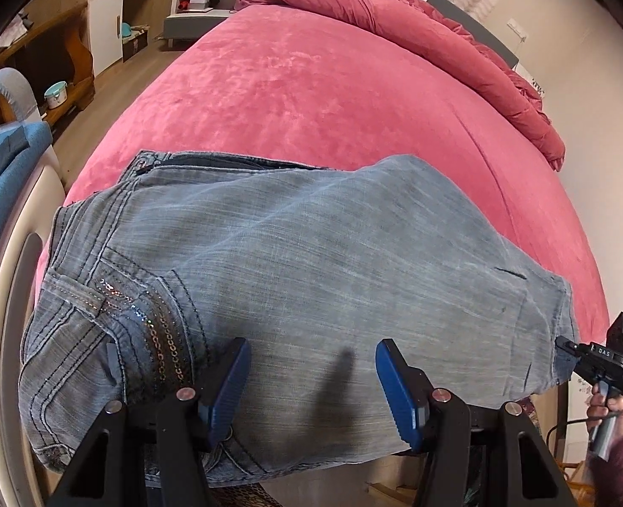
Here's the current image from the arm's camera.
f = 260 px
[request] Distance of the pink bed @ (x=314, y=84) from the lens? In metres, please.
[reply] I'd say 0.305 m.
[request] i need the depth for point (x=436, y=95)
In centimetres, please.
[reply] The depth is 46.0 cm.
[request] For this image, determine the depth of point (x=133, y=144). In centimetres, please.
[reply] About 19.0 cm from the camera.
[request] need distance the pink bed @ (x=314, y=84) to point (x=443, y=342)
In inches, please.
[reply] roughly 13.4 in
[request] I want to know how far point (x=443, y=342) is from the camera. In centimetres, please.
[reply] I'd say 15.6 cm.
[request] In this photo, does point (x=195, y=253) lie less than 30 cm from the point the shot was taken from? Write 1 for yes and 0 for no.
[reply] 1
